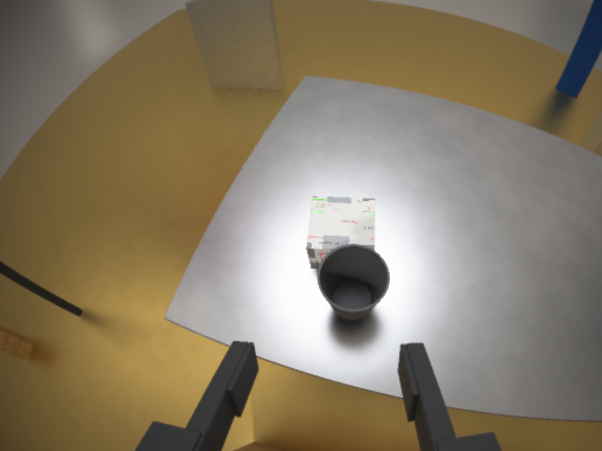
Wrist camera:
- please estimate depth for the spot at pixel (x=155, y=124)
Reply in plain English.
- Its depth is about 89.8 inches.
- How far does the spot at pixel (x=379, y=171) lie from the point of view of this shot? Reply in plain English.
- Roughly 20.3 inches.
- i need the depth for the box at pixel (x=339, y=225)
Reply in plain English.
- Roughly 15.4 inches.
